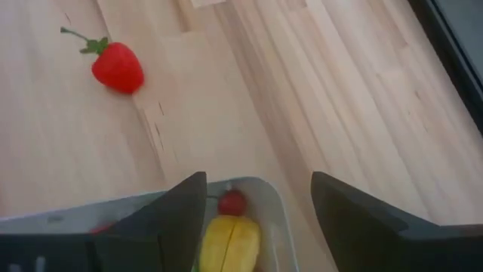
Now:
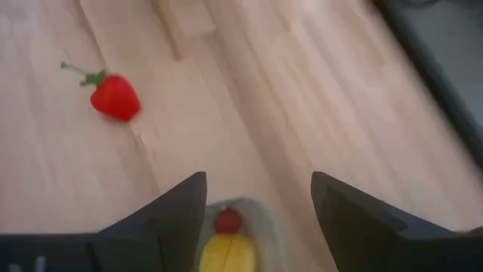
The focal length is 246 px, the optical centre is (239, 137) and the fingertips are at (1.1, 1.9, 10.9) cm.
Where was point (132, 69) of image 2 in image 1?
[136, 38]
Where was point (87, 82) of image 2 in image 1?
[88, 50]
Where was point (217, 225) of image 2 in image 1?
[221, 206]
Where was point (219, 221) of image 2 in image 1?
[223, 201]
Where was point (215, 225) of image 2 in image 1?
[219, 206]
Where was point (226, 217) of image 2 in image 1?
[231, 197]
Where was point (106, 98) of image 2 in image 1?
[108, 69]
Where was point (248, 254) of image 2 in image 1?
[253, 238]
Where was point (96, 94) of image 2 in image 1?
[97, 64]
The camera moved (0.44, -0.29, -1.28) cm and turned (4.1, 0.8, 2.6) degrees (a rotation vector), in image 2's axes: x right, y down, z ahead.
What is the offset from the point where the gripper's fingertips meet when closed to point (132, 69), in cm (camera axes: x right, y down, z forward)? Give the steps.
In image 1: (136, 38)
Lens distortion: small
With the camera's turn undone = (136, 38) rotated by (-4.1, -0.8, -2.6) degrees = (131, 62)
Disparity in y = 62 - 69 = -7 px, too small to triangulate
Estimated depth ~ 26.7 cm
Right of the camera = (x - centre x) * depth / focal length = (132 - 239) * 26.7 / 246 = -11.6 cm
Down from the camera = (y - centre y) * depth / focal length = (69 - 137) * 26.7 / 246 = -7.4 cm
From the fingertips = (right, down, depth) - fingertips = (-11.6, -7.4, 26.7) - (1.1, 1.9, 10.9) = (-12.7, -9.3, 15.8) cm
Would the fingertips close on that exact spot? no
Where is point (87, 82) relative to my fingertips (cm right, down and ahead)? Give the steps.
In image 1: (88, 50)
Lens distortion: small
With the camera's turn undone = (88, 50) rotated by (-4.1, -0.8, -2.6) degrees = (83, 76)
Disparity in y = 76 - 82 = -6 px, too small to triangulate
Estimated depth ~ 23.2 cm
Right of the camera ~ -14.5 cm
Down from the camera ~ -5.2 cm
From the fingertips = (right, down, depth) - fingertips = (-14.5, -5.2, 23.2) - (1.1, 1.9, 10.9) = (-15.6, -7.1, 12.3) cm
Would the fingertips close on that exact spot? no
